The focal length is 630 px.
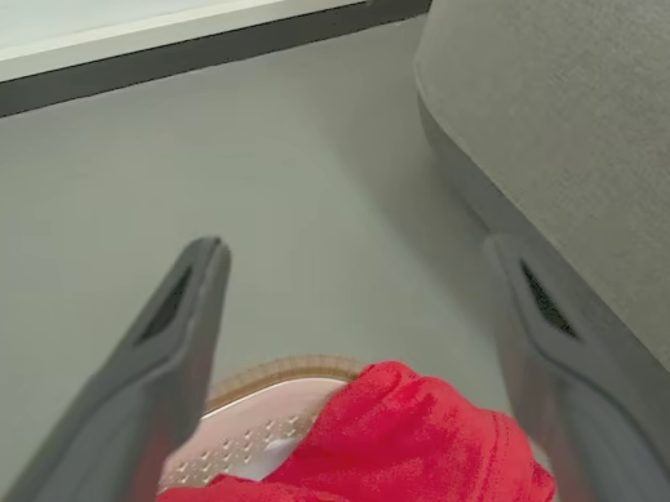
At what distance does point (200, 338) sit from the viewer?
0.090 metres

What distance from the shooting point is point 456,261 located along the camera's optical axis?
567 millimetres

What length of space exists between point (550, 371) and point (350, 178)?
1.740ft

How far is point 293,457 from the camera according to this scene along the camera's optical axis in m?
0.347

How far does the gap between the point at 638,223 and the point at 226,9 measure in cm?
43.1

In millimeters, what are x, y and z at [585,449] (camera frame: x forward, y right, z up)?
(71, 28, -22)

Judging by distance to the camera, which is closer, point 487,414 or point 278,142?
point 487,414

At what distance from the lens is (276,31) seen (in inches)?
26.25

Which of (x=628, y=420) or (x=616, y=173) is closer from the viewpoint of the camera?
(x=628, y=420)

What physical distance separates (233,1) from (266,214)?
0.740 feet

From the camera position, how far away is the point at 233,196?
56.7 cm

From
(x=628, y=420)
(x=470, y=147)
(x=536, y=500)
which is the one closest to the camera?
(x=628, y=420)

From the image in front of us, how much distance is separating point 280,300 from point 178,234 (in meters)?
0.106

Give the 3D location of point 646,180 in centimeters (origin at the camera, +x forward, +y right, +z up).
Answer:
(36.2, 18.3, 4.2)

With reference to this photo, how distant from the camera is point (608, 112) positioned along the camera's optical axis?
367mm

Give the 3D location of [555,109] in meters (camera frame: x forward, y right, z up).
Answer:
(0.397, 0.143, 0.092)

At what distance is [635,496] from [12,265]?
51.2 centimetres

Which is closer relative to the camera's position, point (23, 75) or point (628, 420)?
point (628, 420)

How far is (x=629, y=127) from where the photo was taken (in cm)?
35.9

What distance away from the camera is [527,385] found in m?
0.086

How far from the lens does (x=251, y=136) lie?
613 mm

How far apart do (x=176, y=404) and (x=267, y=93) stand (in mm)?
600

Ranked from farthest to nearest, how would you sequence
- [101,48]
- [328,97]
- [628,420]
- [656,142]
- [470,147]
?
[328,97] → [101,48] → [470,147] → [656,142] → [628,420]
